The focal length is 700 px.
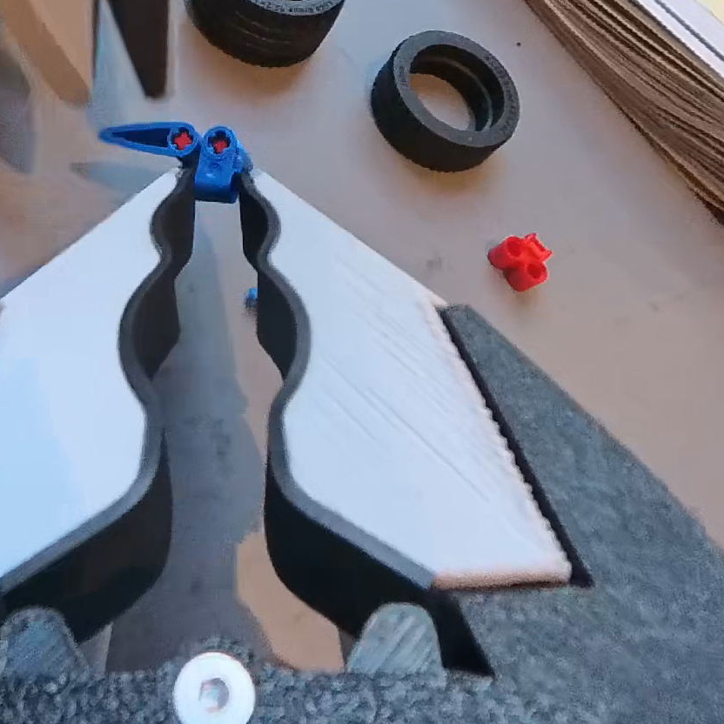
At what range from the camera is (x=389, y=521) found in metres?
0.07

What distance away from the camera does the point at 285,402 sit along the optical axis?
0.276ft

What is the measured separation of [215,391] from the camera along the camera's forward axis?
16.5cm

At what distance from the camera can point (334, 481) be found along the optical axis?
0.08 metres

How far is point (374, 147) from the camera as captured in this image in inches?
8.06

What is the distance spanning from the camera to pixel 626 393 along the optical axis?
0.720 ft

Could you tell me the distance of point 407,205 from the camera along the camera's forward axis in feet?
0.67
